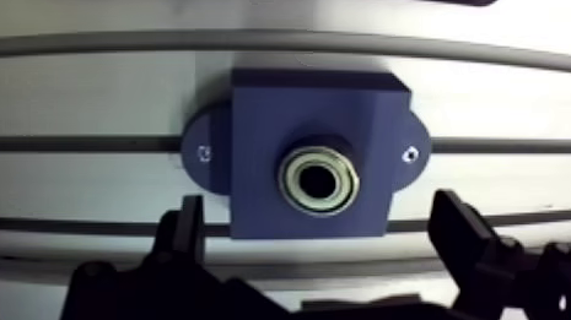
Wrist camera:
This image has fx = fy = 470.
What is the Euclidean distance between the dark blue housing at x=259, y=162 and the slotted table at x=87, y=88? roughly 8.5 cm
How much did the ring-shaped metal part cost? I can't tell its price from a photo.
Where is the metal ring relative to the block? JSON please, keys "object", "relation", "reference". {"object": "metal ring", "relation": "on", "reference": "block"}
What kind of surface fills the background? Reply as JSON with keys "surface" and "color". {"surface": "flat surface with long parallel slots", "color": "light grey"}
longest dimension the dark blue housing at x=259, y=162 roughly 11.9 cm
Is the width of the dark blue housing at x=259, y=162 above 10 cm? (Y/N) N
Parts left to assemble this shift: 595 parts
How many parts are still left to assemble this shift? There are 595 parts left to assemble this shift.
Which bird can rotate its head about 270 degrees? An owl
